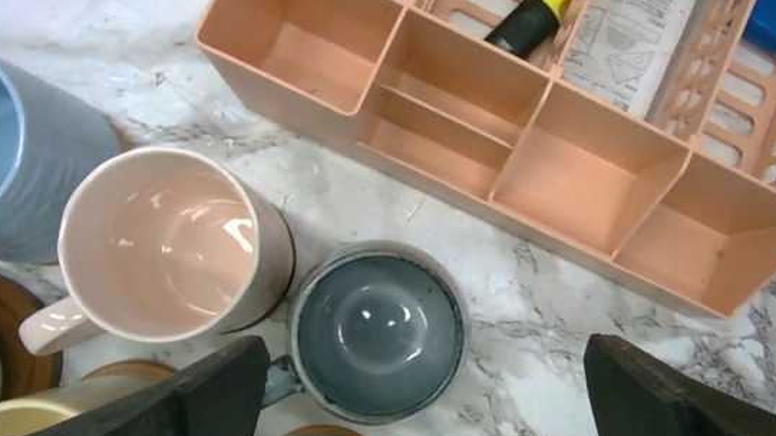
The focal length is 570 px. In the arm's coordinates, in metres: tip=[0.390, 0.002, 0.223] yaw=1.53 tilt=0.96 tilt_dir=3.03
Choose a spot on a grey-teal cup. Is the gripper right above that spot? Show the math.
Grey-teal cup: at (49, 139)
Going straight down, the gripper lands at: (401, 331)
Offset right in the image ≈ -0.166 m
Offset up in the image ≈ 0.091 m
Image right, in the arm's axes = (cos(yaw), sin(yaw)) = (cos(1.53), sin(1.53)) = (0.041, 0.999)
Image up, in the arm's axes = (-sin(yaw), cos(yaw)) = (-0.999, 0.041)
Move = offset right × image right + offset up × image up = -0.166 × (0.041, 0.999) + 0.091 × (-0.999, 0.041) = (-0.098, -0.162) m
Target = tip + move = (0.390, 0.002) + (-0.098, -0.162) = (0.292, -0.160) m
Distance to move = √((-0.098)² + (-0.162)²) = 0.189 m
Lined up (within 0.02 m)? 0.189 ≥ 0.02, so no
